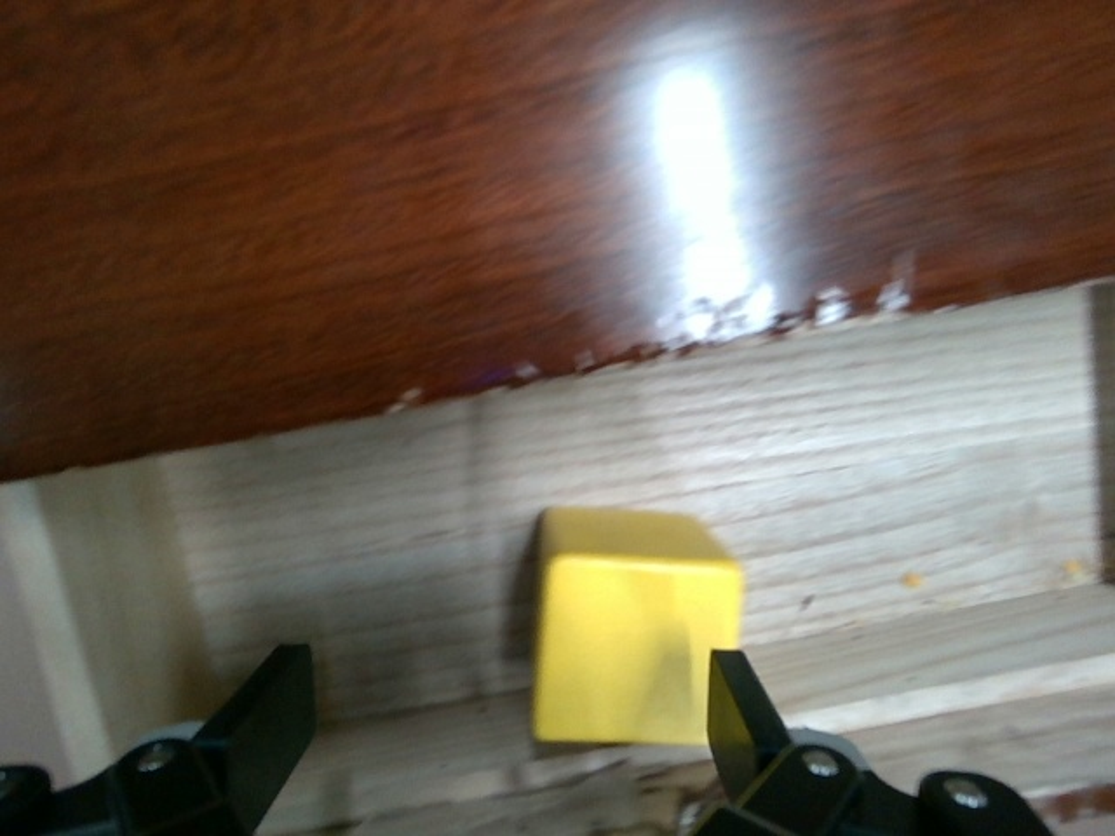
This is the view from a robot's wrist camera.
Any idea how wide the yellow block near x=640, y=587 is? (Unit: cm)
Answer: around 4.9 centimeters
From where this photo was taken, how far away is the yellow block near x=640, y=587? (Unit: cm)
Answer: around 16.6 centimeters
